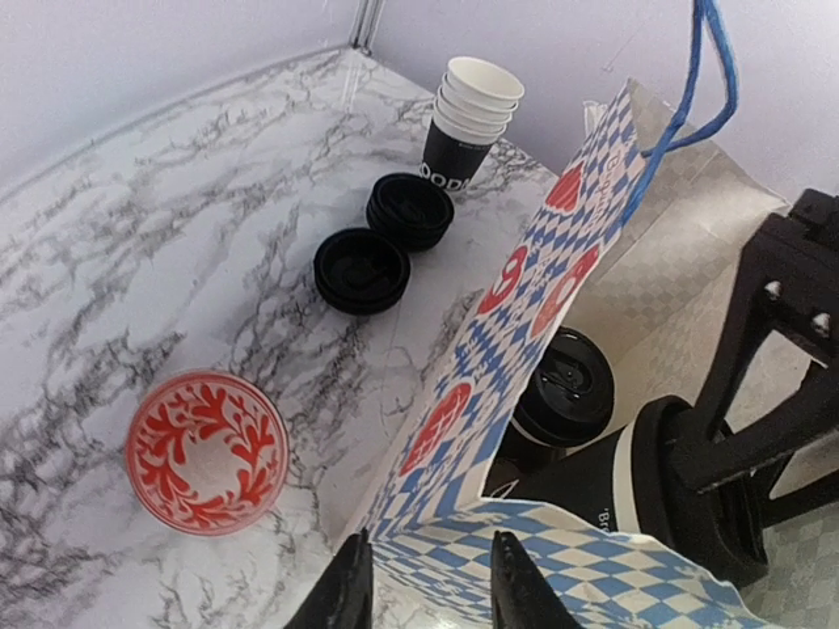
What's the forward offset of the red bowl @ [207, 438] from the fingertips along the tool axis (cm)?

17.4 centimeters

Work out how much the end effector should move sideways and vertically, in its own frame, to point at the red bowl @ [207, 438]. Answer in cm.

left: 16.9 centimeters, then down: 11.8 centimeters

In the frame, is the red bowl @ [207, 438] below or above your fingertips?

above

